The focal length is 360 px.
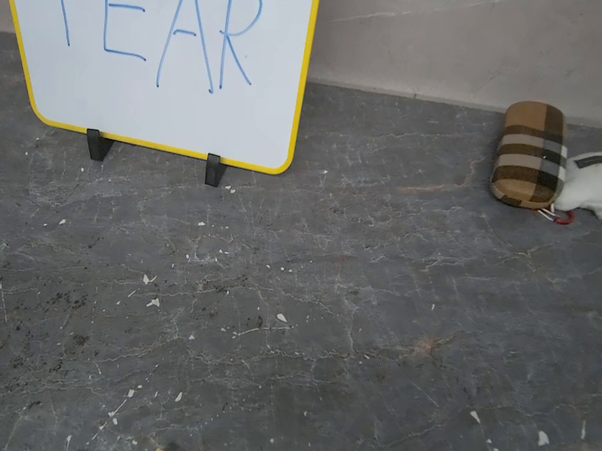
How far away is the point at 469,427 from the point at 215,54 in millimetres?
361

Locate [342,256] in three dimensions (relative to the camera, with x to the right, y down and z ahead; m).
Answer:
(0.037, 0.029, 0.350)

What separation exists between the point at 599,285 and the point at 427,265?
160mm

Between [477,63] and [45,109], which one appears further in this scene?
[477,63]

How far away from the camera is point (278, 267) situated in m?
0.334

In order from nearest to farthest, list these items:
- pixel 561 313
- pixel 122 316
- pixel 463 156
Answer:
pixel 122 316, pixel 561 313, pixel 463 156

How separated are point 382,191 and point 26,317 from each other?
36.0 cm

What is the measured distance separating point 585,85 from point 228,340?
1.779ft

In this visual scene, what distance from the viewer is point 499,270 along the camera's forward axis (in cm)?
36.3

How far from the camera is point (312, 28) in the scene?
32.3cm

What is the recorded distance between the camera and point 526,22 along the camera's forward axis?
1.583 ft

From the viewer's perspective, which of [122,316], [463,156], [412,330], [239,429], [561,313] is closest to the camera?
[239,429]

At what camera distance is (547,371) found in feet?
1.004

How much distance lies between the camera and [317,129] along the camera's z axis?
459 mm

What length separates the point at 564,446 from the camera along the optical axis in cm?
27.2

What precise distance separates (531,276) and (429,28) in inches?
12.23

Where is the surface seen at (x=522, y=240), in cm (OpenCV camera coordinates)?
(22.0, 1.7, 38.9)

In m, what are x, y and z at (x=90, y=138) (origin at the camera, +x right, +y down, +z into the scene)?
(-0.228, -0.087, 0.374)

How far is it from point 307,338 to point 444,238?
17.5cm

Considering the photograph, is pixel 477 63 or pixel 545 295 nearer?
pixel 545 295

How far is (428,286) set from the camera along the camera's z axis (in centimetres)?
34.1

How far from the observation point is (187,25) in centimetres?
33.4

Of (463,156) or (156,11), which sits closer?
(156,11)
